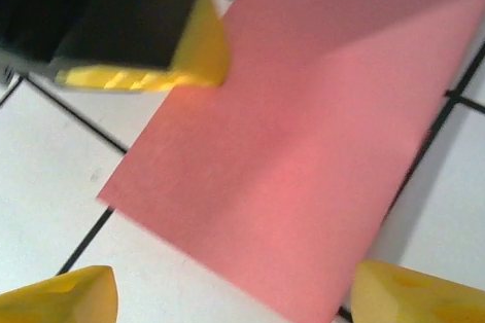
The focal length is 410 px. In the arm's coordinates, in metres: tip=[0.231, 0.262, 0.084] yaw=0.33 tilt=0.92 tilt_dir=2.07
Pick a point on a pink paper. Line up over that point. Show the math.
Pink paper: at (268, 173)
Going straight down, the gripper lands at: (274, 301)
Offset right in the picture: about 0.001 m
Offset up in the picture: about 0.052 m
Picture right, in the arm's axes = (cos(yaw), sin(yaw)) = (cos(0.33), sin(0.33)) = (0.946, 0.324)
Picture up, in the arm's axes = (-sin(yaw), cos(yaw)) = (-0.324, 0.946)
Move = offset right * picture right + offset up * picture up = 0.001 * (0.946, 0.324) + 0.052 * (-0.324, 0.946) = (-0.016, 0.050) m
New position = tip + move = (0.231, 0.262) + (-0.016, 0.050) = (0.215, 0.312) m
Distance to move = sqrt((-0.016)^2 + 0.050^2) = 0.052 m
Lined up before moving (within 0.02 m)? 0.052 >= 0.02, so no
